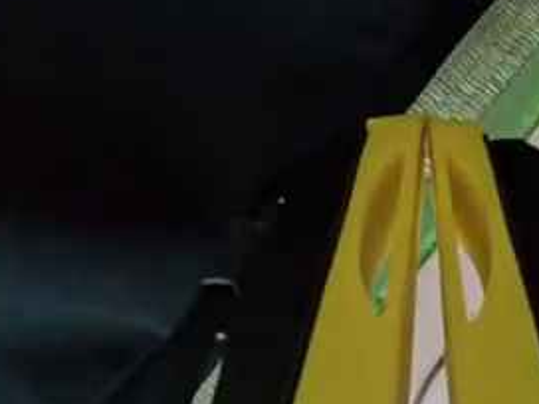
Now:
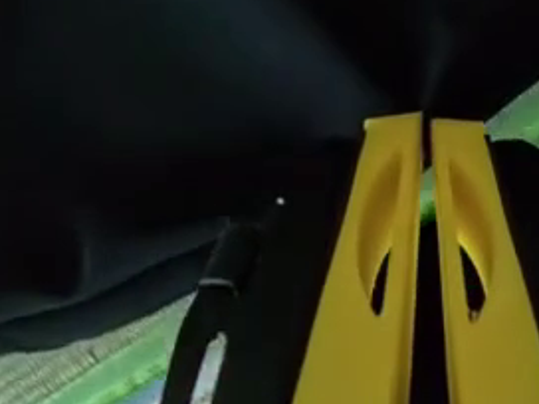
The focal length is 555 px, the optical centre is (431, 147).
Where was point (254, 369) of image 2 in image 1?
on the gripper
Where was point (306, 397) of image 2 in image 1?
on the gripper
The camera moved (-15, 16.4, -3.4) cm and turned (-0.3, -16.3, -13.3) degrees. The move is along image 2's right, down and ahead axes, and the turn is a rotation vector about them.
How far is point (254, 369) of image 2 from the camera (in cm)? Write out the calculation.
Same point in image 1: it moves with the camera, so can't triangulate
Depth by eye ≈ 7.1 cm
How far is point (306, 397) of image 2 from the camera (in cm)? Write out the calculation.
Same point in image 1: it moves with the camera, so can't triangulate
Depth by eye ≈ 6.8 cm
